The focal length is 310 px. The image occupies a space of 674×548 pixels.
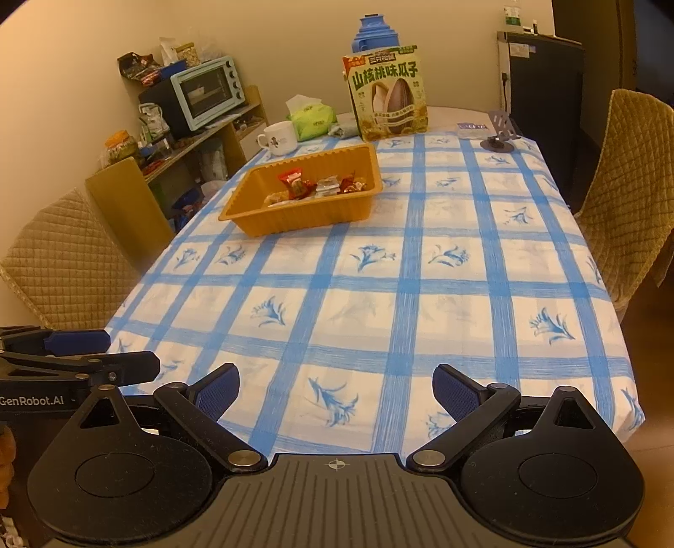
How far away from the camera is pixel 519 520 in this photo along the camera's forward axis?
3.5 cm

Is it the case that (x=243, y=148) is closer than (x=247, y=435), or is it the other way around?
(x=247, y=435)

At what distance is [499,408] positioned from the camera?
0.07m

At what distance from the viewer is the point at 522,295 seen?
0.35 metres

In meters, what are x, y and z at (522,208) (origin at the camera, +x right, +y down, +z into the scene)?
(0.323, -0.144, 0.463)

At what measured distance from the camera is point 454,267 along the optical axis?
0.40 m

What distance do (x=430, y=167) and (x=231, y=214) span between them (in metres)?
0.41

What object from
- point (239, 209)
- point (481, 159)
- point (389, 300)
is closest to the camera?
point (389, 300)

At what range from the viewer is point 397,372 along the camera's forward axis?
12.55 inches

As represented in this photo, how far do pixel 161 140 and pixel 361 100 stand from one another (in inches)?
34.55

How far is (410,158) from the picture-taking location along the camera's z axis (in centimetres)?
65.6

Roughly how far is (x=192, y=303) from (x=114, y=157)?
1.02 m

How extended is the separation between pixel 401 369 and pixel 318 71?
4.988ft

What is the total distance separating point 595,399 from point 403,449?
214 mm

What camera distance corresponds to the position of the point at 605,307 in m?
0.30

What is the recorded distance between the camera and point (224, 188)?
762 mm

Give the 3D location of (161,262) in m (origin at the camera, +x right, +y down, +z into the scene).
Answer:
(-0.361, -0.060, 0.580)

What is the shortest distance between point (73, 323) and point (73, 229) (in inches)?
13.14

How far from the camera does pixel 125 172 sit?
0.88 metres

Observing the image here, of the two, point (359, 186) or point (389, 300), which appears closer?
point (389, 300)

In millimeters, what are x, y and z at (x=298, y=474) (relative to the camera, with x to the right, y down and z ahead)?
(-7, 35, 53)

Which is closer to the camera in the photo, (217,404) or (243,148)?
(217,404)

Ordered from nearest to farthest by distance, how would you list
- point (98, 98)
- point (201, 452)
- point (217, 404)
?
point (201, 452) → point (217, 404) → point (98, 98)
